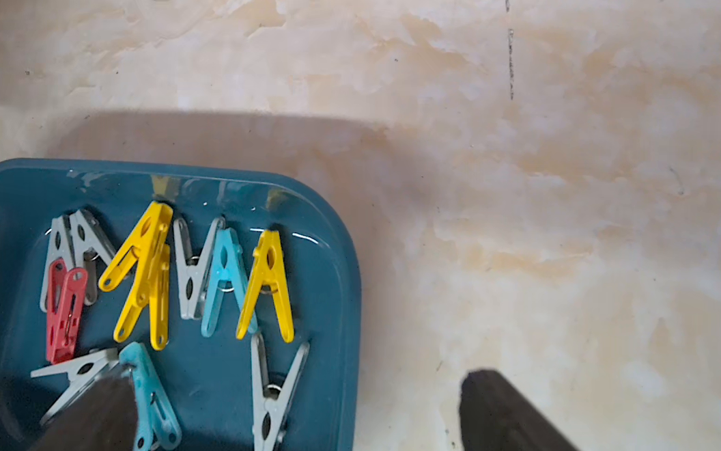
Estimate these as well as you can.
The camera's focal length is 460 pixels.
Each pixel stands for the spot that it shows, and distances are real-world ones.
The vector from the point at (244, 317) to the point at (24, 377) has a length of 15.8 cm.
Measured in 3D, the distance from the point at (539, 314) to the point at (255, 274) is 14.4 cm.
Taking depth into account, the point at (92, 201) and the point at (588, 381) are 29.5 cm apart.
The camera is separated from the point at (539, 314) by 25.4 cm.
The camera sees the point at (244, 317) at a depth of 24.6 cm.
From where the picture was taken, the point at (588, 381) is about 24.8 cm away.
